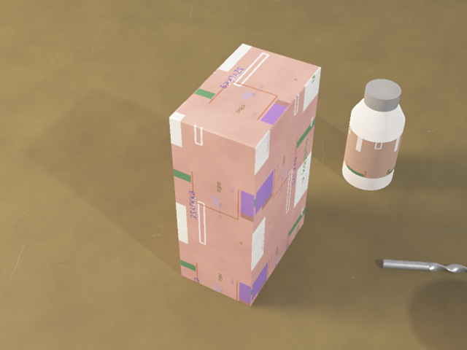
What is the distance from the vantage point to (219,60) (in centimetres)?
77.9

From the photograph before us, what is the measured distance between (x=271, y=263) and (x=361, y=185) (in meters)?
0.14

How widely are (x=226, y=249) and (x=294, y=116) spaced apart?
0.11m

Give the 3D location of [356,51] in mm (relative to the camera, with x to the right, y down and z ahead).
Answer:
(145, -146, 794)

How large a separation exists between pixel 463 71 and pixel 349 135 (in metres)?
0.24

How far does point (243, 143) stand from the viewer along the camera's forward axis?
0.42 m

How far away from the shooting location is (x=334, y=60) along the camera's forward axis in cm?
77.9

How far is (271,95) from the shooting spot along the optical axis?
45.3cm

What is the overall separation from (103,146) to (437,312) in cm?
34.8

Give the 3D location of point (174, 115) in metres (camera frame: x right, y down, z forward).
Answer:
(-0.038, -0.039, 0.437)

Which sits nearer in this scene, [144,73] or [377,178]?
[377,178]

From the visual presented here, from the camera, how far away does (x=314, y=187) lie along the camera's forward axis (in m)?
0.63

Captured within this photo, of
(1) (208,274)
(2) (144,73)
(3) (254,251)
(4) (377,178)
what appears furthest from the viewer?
(2) (144,73)

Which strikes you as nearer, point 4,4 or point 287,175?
point 287,175

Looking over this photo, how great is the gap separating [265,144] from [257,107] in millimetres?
30

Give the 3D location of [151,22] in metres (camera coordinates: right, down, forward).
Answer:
(-0.103, -0.190, 0.839)

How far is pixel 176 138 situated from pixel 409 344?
235mm

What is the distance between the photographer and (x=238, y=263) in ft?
1.64

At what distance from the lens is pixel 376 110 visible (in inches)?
22.53

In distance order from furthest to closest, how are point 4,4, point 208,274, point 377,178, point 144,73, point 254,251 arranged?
point 4,4 > point 144,73 > point 377,178 > point 208,274 > point 254,251

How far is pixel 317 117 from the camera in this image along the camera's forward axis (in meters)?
0.70

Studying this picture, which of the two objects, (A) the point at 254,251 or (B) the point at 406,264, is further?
(B) the point at 406,264

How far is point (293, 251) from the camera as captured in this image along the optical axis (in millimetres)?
569
